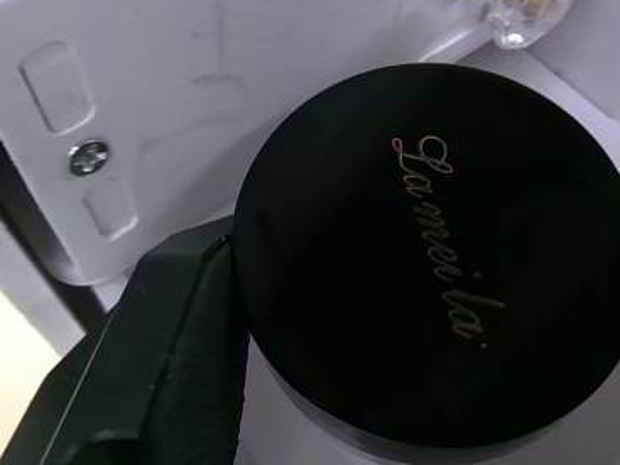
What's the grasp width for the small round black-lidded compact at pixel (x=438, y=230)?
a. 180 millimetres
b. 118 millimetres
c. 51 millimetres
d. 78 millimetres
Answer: c
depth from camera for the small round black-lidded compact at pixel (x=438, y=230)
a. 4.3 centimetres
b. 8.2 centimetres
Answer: b
